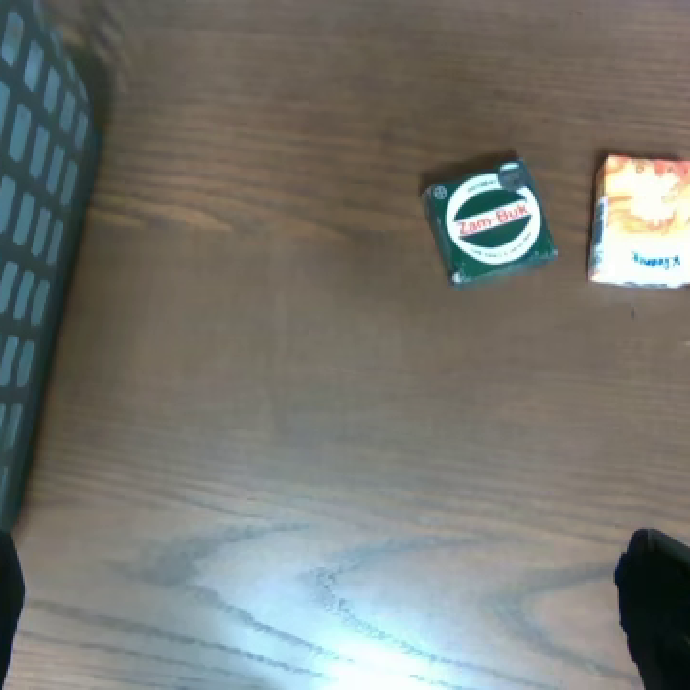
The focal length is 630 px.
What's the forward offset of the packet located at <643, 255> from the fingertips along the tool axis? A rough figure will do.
0.28 meters

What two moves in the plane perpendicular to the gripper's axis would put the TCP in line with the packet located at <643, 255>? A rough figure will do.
right by 0.19 meters and down by 0.04 meters

